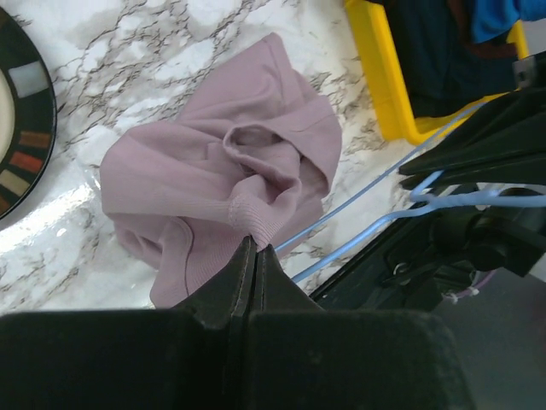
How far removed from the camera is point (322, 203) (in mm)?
371

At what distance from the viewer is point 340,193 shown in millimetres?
413

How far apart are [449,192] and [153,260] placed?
41.7 cm

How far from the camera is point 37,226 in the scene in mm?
292

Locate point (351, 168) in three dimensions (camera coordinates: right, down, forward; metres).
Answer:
(0.095, -0.051, 0.420)

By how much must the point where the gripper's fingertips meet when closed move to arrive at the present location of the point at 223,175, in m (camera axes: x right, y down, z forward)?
(-0.039, -0.048, 0.146)

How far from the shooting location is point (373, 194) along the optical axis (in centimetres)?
43.3

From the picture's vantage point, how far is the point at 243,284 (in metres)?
0.095

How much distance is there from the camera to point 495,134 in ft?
0.582

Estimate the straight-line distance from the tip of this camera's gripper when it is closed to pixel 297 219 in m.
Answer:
0.207

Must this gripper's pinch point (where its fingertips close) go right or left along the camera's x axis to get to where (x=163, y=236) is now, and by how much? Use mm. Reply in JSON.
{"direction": "left", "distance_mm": 86}

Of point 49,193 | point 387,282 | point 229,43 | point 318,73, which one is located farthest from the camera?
point 387,282

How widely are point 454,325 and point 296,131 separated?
1.254ft

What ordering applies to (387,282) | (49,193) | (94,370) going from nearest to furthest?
(94,370) < (49,193) < (387,282)

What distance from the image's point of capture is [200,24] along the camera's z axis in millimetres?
348

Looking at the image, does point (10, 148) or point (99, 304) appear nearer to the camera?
point (10, 148)

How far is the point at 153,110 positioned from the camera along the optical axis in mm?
330

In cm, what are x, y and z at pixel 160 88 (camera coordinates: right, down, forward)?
(-11.5, -12.1, 33.3)

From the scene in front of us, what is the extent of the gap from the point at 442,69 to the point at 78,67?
40.9 centimetres

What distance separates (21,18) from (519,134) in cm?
38.7

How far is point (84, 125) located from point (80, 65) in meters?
0.056

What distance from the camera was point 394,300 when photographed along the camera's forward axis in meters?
0.443

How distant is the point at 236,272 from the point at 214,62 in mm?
308

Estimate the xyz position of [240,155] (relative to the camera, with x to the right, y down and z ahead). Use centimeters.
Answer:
(-3.1, -4.7, 29.2)

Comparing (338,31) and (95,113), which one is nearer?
(95,113)

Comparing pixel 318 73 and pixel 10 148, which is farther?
pixel 318 73

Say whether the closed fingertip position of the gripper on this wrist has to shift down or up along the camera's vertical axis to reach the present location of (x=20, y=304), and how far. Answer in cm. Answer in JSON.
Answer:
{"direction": "down", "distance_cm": 6.4}
